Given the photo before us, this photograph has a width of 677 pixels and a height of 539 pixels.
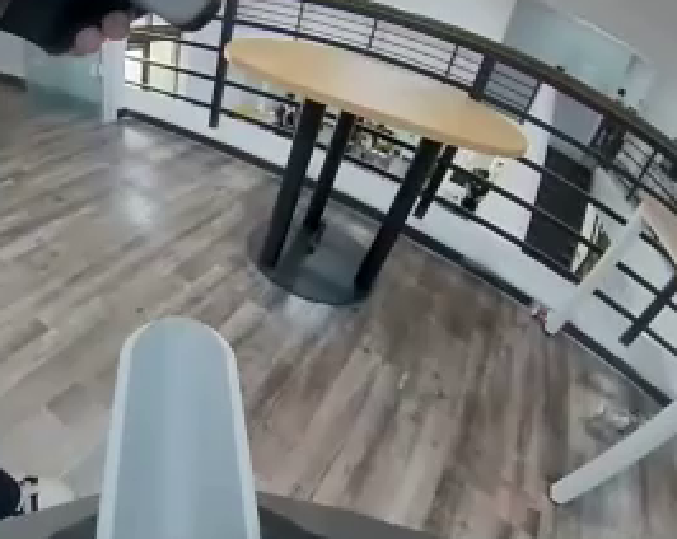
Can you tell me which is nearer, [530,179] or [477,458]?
[477,458]

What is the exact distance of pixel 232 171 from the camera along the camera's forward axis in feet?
6.75

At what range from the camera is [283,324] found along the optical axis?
1315 millimetres

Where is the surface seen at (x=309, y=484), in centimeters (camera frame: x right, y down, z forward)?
(-4.6, 54.7, 92.0)

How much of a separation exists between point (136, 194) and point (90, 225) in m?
0.33

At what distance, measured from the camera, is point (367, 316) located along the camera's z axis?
1.50m

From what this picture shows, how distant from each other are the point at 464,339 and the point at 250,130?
173.7 centimetres

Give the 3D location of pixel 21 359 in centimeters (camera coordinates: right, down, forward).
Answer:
(-87.0, 25.3, 80.8)

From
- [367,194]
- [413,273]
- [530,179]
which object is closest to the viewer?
[413,273]

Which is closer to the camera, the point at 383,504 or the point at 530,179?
the point at 383,504

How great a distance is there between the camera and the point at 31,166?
5.060 feet

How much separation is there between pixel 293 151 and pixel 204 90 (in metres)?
1.74

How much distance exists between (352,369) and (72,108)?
8.576 feet

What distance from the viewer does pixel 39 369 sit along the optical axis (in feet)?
2.67

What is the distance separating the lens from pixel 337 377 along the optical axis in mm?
1224

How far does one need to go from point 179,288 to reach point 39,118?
1.94 metres

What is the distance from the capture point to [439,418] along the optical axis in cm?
125.8

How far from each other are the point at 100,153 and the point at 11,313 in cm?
126.0

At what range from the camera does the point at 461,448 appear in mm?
1202

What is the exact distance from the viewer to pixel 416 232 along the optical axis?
204.9 cm

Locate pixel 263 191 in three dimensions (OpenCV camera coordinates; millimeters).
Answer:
(-371, -406, 1974)

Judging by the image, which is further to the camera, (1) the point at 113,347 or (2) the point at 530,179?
(2) the point at 530,179

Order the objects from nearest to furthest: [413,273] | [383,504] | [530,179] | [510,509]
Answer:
[383,504], [510,509], [413,273], [530,179]
